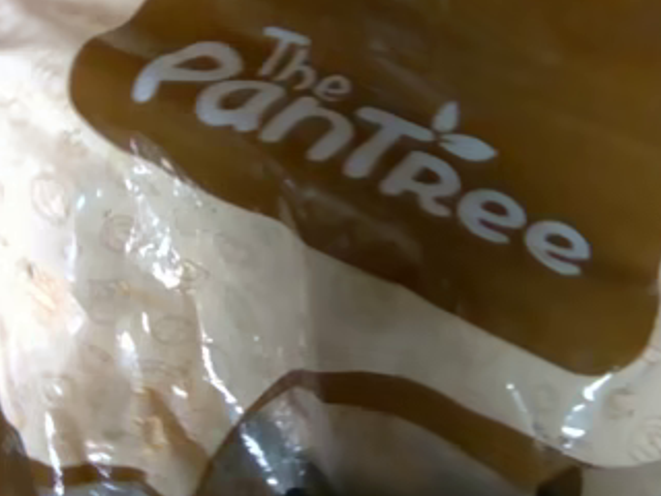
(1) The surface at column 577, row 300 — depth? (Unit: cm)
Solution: 8.1 centimetres
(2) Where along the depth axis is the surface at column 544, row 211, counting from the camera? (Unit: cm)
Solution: 8.2 centimetres
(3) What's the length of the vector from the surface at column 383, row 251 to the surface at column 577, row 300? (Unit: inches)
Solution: 1.0 inches
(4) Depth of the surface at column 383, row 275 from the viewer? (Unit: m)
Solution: 0.083 metres
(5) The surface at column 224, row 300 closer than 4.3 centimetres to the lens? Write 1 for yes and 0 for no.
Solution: 0
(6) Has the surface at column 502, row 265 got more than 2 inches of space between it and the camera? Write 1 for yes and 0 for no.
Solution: 1
